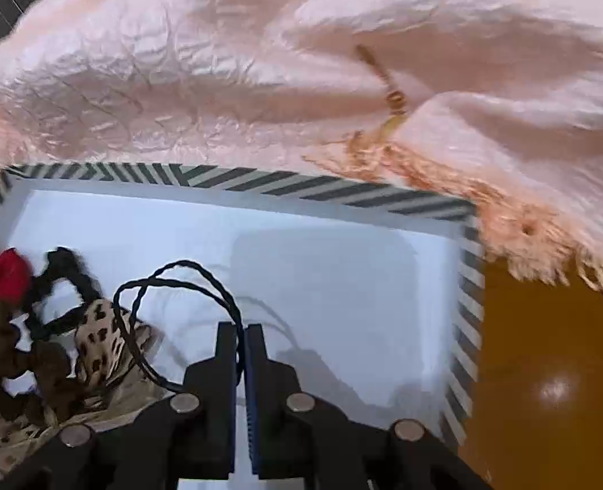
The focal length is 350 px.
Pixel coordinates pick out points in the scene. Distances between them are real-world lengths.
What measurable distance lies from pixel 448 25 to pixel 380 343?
153 millimetres

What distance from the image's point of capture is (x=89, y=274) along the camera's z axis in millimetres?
189

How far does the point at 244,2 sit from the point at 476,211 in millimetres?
159

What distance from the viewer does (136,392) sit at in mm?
145

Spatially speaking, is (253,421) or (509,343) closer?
(253,421)

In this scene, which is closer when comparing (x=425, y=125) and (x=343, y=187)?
(x=343, y=187)

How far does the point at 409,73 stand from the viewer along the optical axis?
0.18 m

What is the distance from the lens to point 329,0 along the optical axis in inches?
6.31

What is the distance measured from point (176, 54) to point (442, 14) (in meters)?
0.14

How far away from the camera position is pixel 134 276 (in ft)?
0.60

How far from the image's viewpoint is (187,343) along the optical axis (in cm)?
16.5

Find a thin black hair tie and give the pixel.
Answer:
[180, 304]

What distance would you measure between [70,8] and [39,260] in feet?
0.60

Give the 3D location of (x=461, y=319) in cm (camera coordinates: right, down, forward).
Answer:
(6.9, 3.1, 13.5)

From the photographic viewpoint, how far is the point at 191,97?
0.603ft

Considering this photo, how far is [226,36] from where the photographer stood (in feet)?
0.53

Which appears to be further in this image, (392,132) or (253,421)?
(392,132)

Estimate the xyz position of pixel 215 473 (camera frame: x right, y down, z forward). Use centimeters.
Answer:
(-1.7, 5.2, 6.4)
